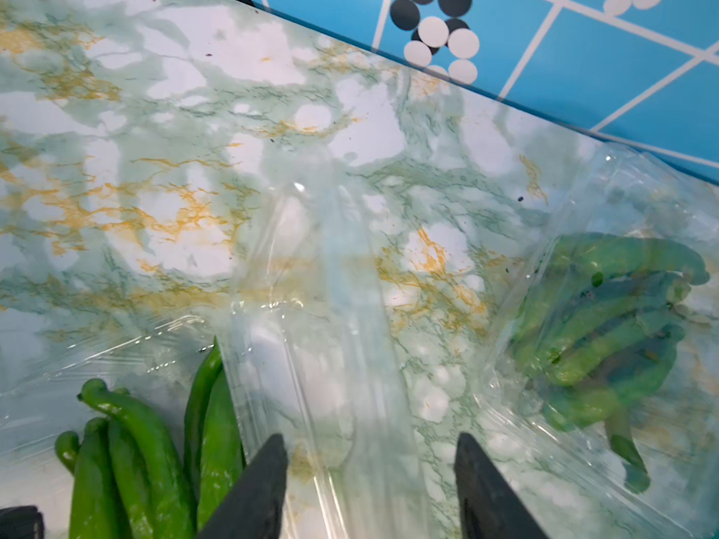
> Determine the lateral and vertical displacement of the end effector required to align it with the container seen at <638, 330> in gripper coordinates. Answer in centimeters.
right: 17.7 cm, down: 4.7 cm
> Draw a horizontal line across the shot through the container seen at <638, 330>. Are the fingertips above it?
no
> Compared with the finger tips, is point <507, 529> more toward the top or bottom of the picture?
bottom
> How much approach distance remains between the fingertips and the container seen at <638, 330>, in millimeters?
approx. 115 mm
